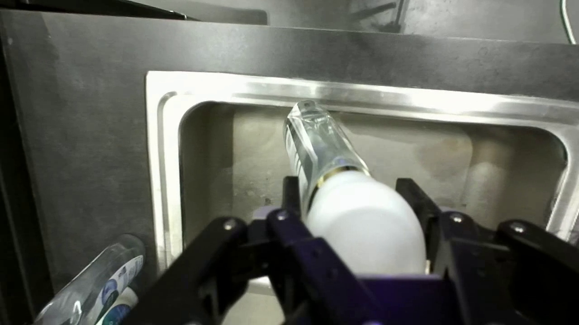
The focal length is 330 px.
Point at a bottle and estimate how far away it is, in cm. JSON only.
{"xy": [79, 305], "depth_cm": 36.9}
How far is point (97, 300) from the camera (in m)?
0.387
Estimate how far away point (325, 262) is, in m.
0.091
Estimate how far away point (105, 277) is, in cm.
40.7
